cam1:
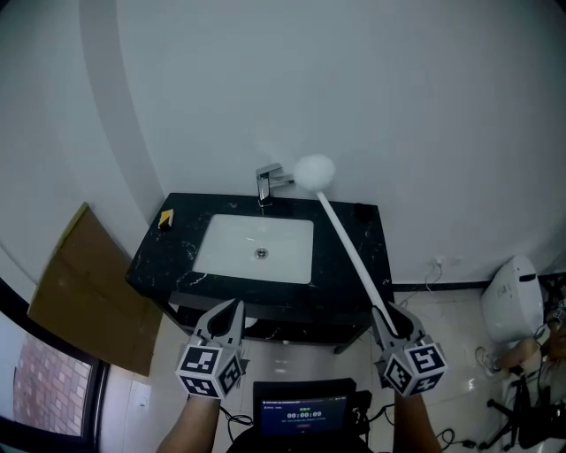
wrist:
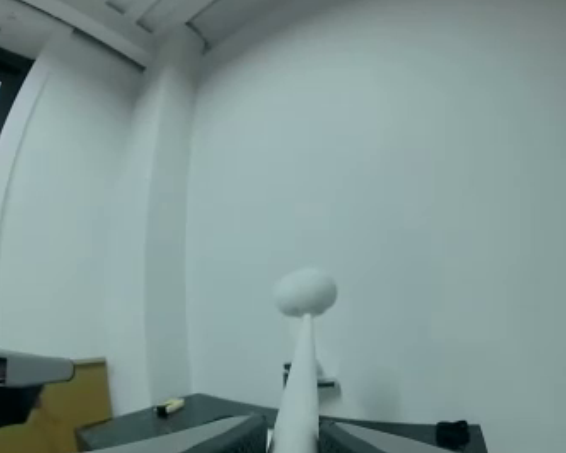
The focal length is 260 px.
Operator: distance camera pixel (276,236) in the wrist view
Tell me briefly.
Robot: Depth: 93.8 centimetres.
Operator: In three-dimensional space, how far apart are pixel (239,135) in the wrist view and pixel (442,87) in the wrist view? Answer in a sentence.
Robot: That's roughly 84.8 centimetres.
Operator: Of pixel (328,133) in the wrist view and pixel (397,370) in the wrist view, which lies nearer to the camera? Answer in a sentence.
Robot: That would be pixel (397,370) in the wrist view.
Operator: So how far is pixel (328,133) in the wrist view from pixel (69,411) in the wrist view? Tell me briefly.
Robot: Around 156.7 centimetres.
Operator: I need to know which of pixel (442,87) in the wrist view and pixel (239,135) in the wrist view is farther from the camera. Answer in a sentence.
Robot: Pixel (239,135) in the wrist view lies farther out.
